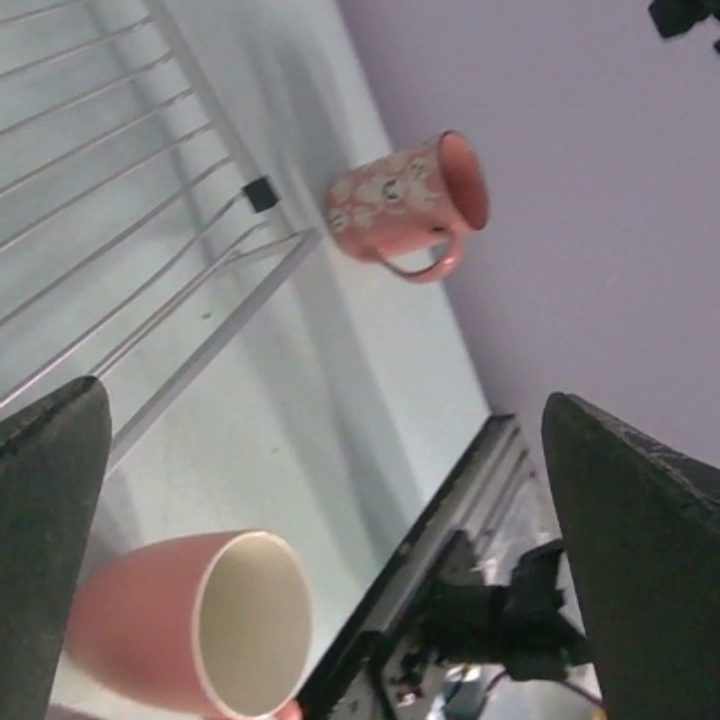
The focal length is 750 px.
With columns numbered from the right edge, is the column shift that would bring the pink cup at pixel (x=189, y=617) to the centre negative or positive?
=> Negative
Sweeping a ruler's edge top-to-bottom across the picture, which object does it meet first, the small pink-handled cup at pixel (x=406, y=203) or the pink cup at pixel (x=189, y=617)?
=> The small pink-handled cup
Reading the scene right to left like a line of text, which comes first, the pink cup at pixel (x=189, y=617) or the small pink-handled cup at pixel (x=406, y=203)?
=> The small pink-handled cup
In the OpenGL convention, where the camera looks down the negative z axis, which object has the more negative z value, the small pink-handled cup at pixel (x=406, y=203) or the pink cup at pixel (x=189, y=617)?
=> The small pink-handled cup
